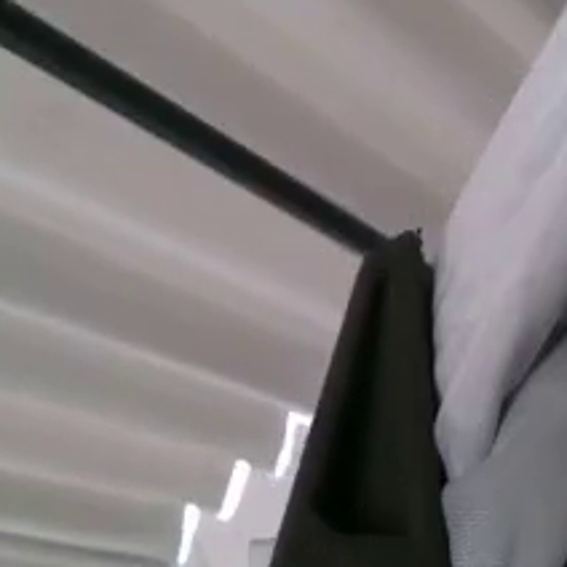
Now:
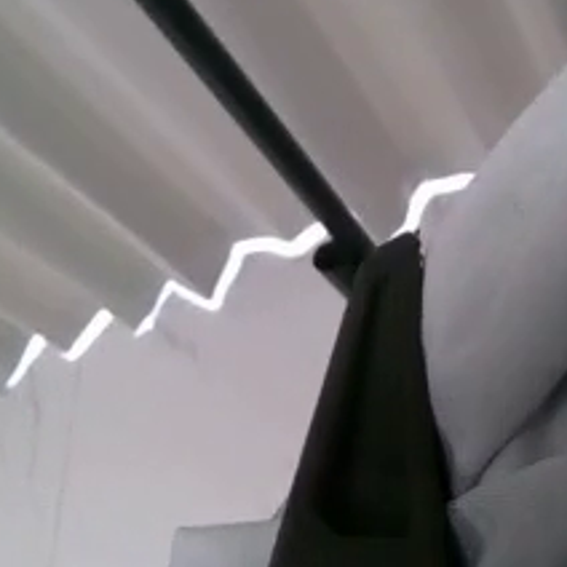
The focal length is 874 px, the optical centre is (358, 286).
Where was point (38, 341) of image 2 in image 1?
[192, 510]
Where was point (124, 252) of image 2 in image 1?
[235, 402]
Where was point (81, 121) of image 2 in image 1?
[158, 292]
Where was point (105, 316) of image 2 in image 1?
[243, 467]
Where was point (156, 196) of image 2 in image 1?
[249, 335]
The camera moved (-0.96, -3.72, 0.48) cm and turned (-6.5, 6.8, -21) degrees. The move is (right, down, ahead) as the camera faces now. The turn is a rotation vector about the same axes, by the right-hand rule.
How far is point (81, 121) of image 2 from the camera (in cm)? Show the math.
Match in image 1: (158, 292)
Lens distortion: small
Corrected for the turn = (158, 292) rotated by (6.5, -6.8, 21) degrees = (75, 98)
Disparity in y = 98 − 121 = -23 px
Pixels from centre = 98 − 286 = -188 px
Depth = (focal length × move down − pixels from centre × move ahead) ÷ disparity = (874 × (-3.72) − (-188) × 0.48) ÷ (-23) = (-3251.28 − (-90.24)) ÷ (-23) = -3161.04 ÷ (-23) = 137.4 cm
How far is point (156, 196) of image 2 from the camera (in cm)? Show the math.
Match in image 1: (249, 335)
Lens distortion: small
Corrected for the turn = (249, 335) rotated by (6.5, -6.8, 21) degrees = (151, 175)
Disparity in y = 175 − 196 = -21 px
Pixels from centre = 175 − 286 = -111 px
Depth = (focal length × move down − pixels from centre × move ahead) ÷ disparity = (874 × (-3.72) − (-111) × 0.48) ÷ (-21) = (-3251.28 − (-53.28)) ÷ (-21) = -3198 ÷ (-21) = 152.3 cm
